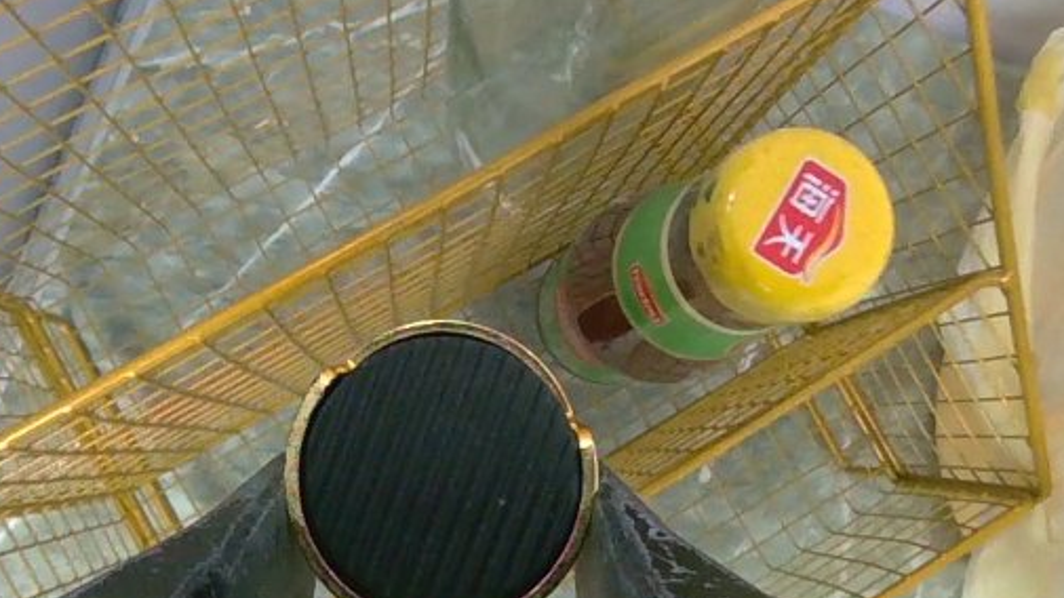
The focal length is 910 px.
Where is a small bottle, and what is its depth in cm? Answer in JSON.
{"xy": [742, 253], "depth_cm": 15.2}
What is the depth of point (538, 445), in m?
0.125
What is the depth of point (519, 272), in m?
0.337
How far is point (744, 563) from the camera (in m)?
0.379
